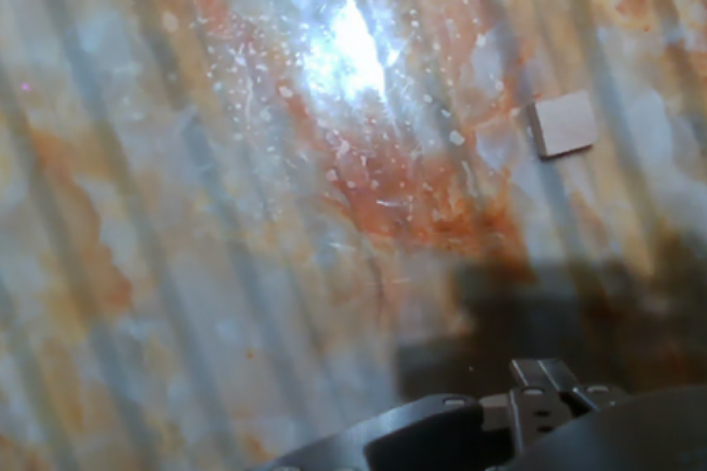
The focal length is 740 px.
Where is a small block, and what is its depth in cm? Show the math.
Pixel: (565, 126)
Edge pixels: (536, 131), (594, 117)
Apparent size = √((594 - 536)² + (131 - 117)²) = 60 px
Physical size ≈ 3.1 cm
Distance from the camera = focal length × physical size / apparent size = 740 × 3.1 / 60 = 38.2 cm
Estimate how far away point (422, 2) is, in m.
0.416
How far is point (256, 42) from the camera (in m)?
0.416
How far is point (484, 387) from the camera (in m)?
0.434
